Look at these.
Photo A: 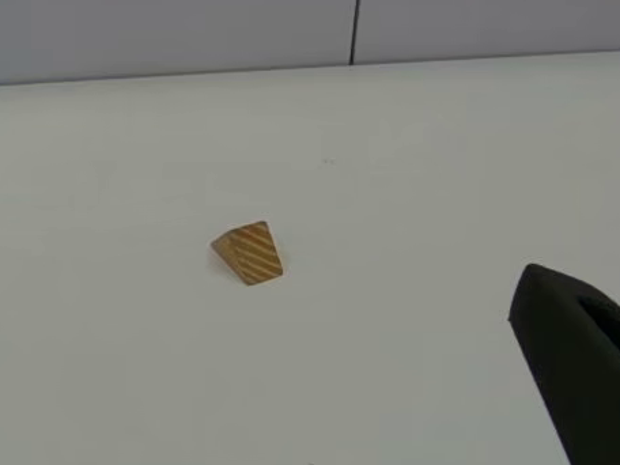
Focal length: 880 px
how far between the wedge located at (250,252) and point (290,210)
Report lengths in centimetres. 6.1
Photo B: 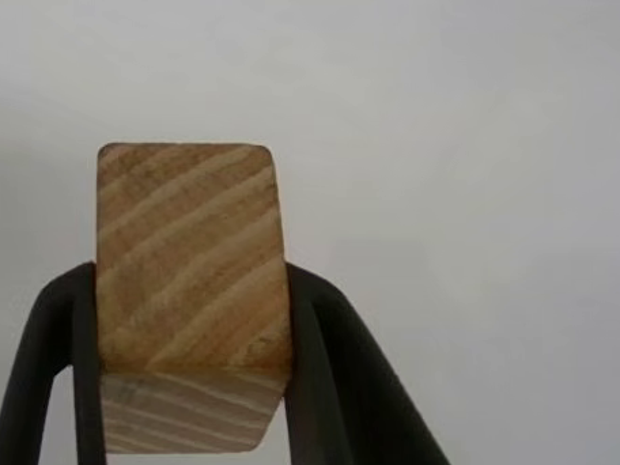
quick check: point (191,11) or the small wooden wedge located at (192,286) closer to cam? small wooden wedge located at (192,286)
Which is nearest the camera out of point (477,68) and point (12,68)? point (12,68)
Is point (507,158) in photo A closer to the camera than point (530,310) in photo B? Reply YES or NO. NO
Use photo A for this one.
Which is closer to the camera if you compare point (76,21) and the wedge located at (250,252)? wedge located at (250,252)
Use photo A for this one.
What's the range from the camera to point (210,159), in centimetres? 63.0
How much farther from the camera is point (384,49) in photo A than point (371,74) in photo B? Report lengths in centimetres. 51.0
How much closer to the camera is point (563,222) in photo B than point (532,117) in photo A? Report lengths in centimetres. 42.3
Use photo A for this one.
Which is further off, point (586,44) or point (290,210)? point (586,44)
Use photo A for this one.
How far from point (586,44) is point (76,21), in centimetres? 41.6
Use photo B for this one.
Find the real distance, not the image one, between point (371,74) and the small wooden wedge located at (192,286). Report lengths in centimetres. 14.7
